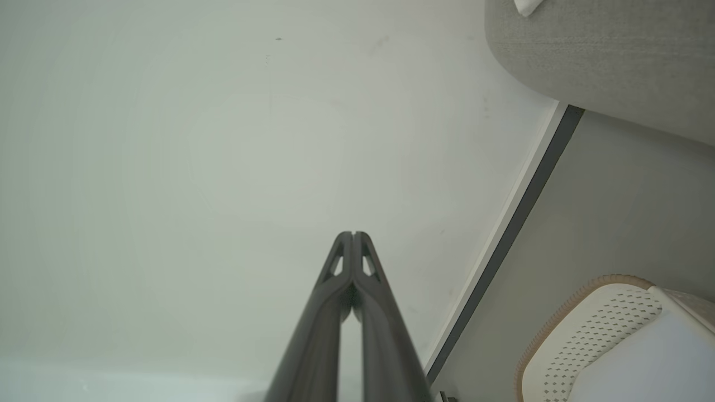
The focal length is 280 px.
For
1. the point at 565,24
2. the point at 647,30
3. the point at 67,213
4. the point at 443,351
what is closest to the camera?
the point at 647,30

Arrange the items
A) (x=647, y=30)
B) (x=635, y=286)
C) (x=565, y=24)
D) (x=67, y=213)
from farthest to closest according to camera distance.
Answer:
(x=67, y=213) → (x=635, y=286) → (x=565, y=24) → (x=647, y=30)

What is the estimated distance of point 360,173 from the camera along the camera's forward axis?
56.8cm

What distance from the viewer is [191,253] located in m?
0.646

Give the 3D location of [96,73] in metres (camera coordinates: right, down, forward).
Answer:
(-0.436, -0.250, 0.436)

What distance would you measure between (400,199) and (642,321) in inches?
17.33

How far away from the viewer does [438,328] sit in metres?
0.860

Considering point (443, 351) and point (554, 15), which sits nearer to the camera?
point (554, 15)

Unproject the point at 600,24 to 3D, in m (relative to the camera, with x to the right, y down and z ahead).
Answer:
(0.171, -0.139, 0.180)

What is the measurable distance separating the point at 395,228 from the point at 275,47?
42.6cm

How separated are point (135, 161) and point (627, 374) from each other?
89.9 centimetres

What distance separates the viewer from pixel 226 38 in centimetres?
42.9

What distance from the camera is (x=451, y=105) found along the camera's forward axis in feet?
1.666

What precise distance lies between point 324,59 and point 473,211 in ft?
1.477

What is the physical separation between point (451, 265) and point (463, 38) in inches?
19.99

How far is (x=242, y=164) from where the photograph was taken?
0.542 metres

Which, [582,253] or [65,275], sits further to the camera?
[65,275]

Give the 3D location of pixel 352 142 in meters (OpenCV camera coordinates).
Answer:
(-0.008, -0.157, 0.532)

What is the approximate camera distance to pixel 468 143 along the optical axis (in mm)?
550

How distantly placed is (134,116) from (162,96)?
0.220 ft

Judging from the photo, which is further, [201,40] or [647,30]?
[201,40]

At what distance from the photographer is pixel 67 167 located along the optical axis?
1.671 ft

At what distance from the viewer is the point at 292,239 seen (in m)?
0.644
